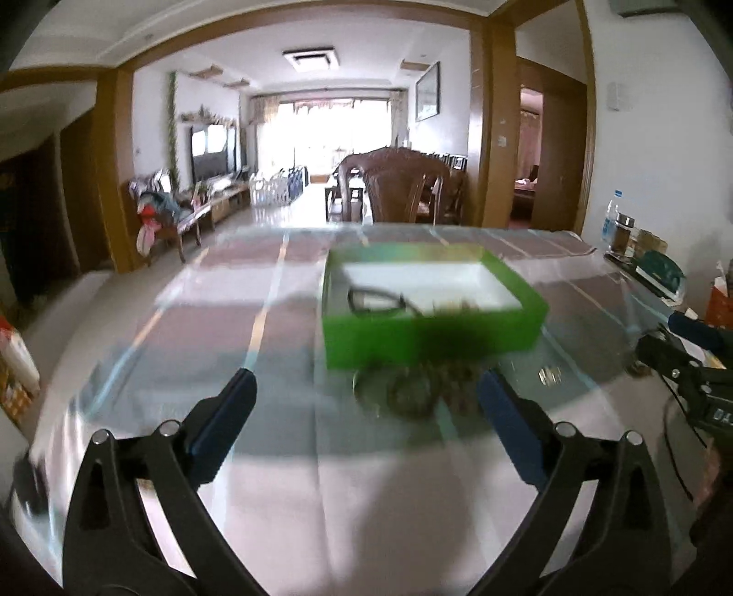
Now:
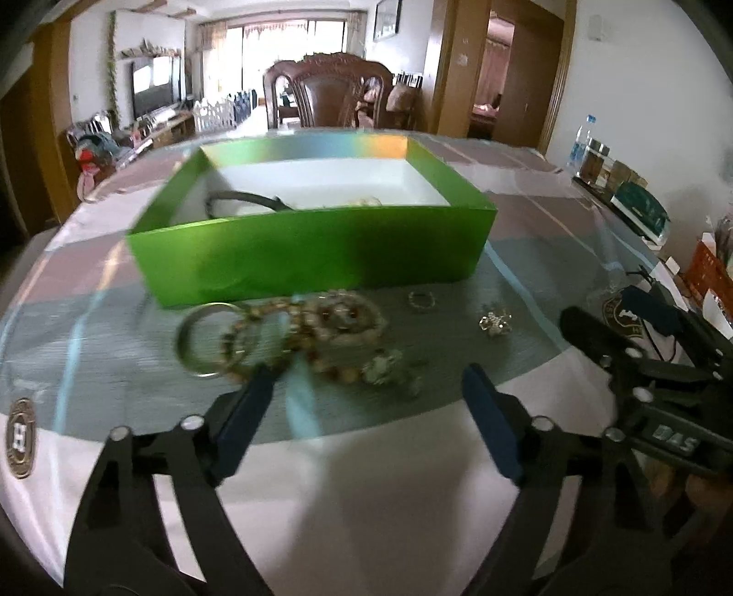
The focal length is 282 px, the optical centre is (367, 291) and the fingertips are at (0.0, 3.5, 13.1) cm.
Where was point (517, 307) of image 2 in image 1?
[563, 365]
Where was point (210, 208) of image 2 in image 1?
[350, 300]
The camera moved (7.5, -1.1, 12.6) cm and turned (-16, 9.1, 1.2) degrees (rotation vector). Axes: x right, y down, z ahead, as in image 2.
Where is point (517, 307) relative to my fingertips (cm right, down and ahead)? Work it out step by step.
Match in image 1: (563, 365)
Lens distortion: too large to triangulate
Estimated depth ~ 22.7 cm
Right of the camera ~ 13.5 cm
Down from the camera ~ 1.5 cm
From the fingertips = (right, down, depth) - fingertips = (13.5, 1.5, 22.7) - (0.0, 3.5, 13.1) = (13.5, -2.0, 9.6) cm
Between the fingers? no
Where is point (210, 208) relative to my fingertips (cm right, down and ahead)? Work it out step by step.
Match in image 1: (350, 300)
Lens distortion: too large to triangulate
Estimated depth ~ 24.7 cm
Right of the camera ~ -15.9 cm
Down from the camera ~ -8.4 cm
From the fingertips = (right, down, depth) - fingertips = (-15.9, -8.4, 24.7) - (0.0, 3.5, 13.1) = (-15.9, -11.9, 11.6) cm
Between the fingers? no
